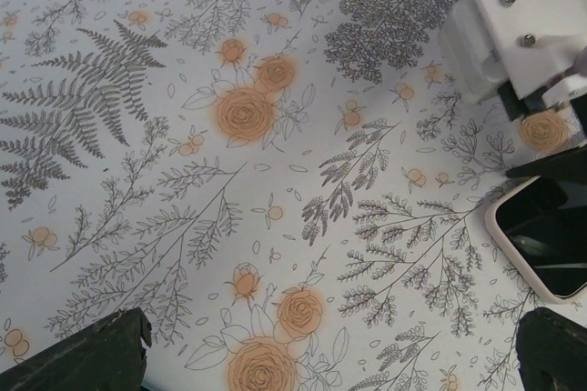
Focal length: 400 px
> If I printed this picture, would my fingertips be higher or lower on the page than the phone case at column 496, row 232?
Lower.
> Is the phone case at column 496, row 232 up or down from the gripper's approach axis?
Down.
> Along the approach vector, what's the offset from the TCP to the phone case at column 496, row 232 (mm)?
Around 154 millimeters.
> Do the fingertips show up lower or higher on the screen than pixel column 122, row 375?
Higher.
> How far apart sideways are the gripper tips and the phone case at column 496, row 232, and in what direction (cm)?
11.1 centimeters to the right.
